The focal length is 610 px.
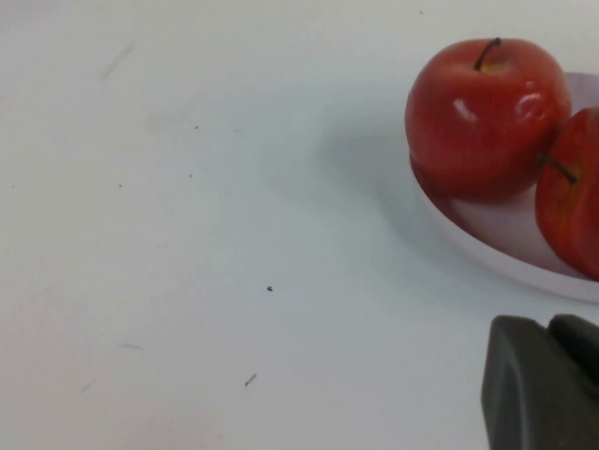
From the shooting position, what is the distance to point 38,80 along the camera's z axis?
1.536ft

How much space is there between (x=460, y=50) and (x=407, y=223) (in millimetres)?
91

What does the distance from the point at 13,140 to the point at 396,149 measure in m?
0.25

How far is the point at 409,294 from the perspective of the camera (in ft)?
0.94

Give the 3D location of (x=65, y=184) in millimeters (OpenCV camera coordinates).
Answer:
(-139, -24, 367)

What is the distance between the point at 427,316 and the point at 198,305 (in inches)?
4.20

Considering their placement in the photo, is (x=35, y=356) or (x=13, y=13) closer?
(x=35, y=356)

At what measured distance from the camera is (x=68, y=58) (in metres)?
0.49

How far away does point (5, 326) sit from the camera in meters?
0.28

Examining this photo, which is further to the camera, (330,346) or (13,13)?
(13,13)

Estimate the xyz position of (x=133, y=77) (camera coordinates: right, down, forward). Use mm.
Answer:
(-125, -111, 464)

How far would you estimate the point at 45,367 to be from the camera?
265 millimetres

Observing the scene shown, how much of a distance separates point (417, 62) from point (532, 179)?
7.59 inches

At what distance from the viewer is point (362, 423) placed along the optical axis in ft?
0.78

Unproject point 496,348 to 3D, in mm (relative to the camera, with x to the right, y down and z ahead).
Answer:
(35, 22, 107)

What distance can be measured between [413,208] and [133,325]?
0.16m

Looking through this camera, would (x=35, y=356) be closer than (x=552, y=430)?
No

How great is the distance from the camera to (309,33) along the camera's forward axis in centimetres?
50.7

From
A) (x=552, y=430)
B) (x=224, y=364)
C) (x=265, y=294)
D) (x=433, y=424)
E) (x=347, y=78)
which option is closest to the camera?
(x=552, y=430)

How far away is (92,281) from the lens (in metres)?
0.30

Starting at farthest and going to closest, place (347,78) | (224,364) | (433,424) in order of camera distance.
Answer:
1. (347,78)
2. (224,364)
3. (433,424)

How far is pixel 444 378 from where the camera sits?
0.820 feet

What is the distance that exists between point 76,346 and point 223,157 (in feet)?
0.50
